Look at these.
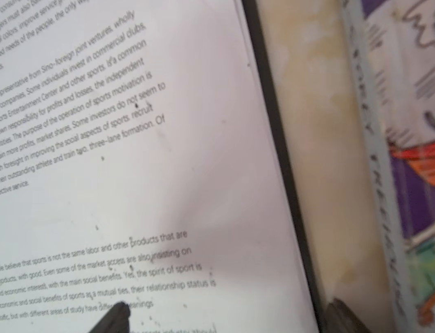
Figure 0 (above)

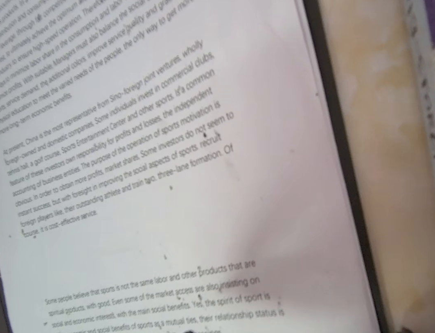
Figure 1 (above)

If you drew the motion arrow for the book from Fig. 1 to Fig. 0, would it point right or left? left
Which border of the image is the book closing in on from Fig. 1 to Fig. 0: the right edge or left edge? left edge
